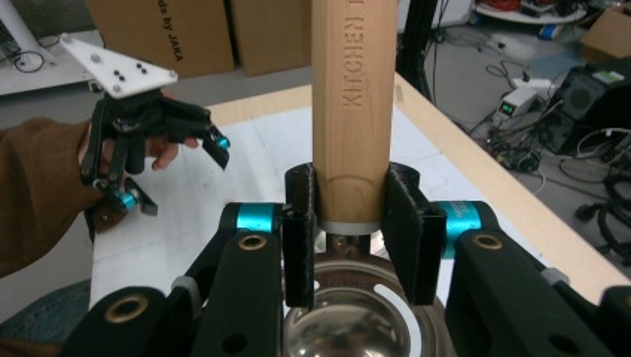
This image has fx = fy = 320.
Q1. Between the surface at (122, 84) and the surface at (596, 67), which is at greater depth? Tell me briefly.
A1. The surface at (596, 67), I'd say.

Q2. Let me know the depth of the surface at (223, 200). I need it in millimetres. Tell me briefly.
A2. Close to 448 mm.

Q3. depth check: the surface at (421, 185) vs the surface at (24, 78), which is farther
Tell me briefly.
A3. The surface at (24, 78) lies farther out.

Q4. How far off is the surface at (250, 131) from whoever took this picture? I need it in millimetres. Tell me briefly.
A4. I'd say 551 mm.

